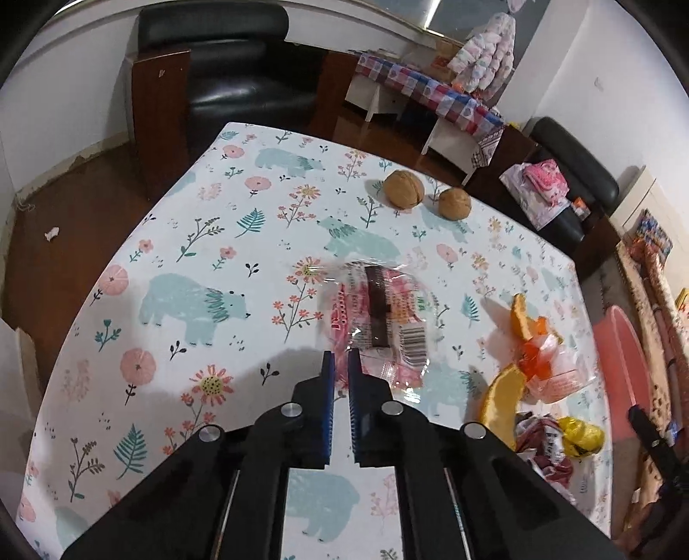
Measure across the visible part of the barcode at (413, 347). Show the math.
Physical size ≈ 2.8 cm
Edge pixels: (411, 323), (415, 367)
Apparent size = √((415 − 411)² + (367 − 323)²) = 44 px
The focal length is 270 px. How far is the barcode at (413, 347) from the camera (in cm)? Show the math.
Depth = focal length × physical size / apparent size = 270 × 2.8 / 44 = 17.2 cm
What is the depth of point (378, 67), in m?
1.343
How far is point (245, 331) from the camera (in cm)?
13.5
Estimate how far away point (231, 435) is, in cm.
6.8
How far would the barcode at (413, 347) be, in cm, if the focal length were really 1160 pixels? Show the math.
Depth = focal length × physical size / apparent size = 1160 × 2.8 / 44 = 73.8 cm
